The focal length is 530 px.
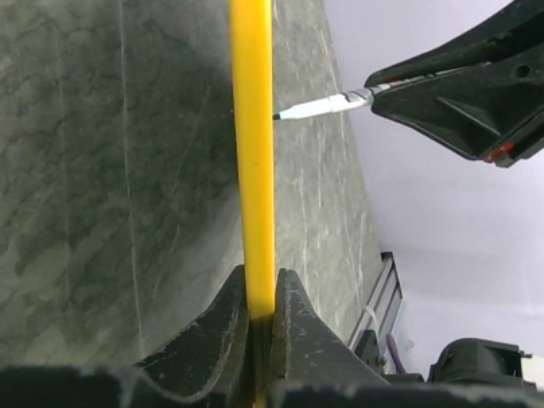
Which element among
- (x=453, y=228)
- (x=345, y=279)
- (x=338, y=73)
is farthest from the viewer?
(x=453, y=228)

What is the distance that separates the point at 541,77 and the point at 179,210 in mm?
204

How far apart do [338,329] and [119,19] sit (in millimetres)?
341

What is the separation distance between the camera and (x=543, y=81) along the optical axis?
0.27m

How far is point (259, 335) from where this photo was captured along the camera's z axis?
0.307 feet

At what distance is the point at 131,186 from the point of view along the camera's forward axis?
10.23 inches

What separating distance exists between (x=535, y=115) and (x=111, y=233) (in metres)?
0.23

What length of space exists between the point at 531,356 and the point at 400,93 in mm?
289

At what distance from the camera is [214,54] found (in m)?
0.36

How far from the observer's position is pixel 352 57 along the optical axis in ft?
2.22

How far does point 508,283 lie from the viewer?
0.70 metres

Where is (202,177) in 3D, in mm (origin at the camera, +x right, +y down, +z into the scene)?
(-42, -16, 321)

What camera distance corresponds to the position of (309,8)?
581 mm

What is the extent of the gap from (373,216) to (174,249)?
455mm

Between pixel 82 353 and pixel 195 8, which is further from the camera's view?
pixel 195 8

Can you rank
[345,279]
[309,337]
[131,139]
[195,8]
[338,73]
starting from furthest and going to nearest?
[338,73]
[345,279]
[195,8]
[131,139]
[309,337]

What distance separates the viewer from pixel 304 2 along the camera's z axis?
1.867 feet

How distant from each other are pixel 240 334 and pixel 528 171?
25.40 inches

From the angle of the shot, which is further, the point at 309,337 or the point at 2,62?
the point at 2,62

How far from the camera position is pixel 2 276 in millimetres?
188

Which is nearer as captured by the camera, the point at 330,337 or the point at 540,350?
the point at 330,337

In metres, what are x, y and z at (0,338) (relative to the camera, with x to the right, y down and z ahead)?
(-0.094, 0.047, 0.183)

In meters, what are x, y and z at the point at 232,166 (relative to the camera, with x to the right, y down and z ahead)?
(-0.027, -0.025, 0.358)
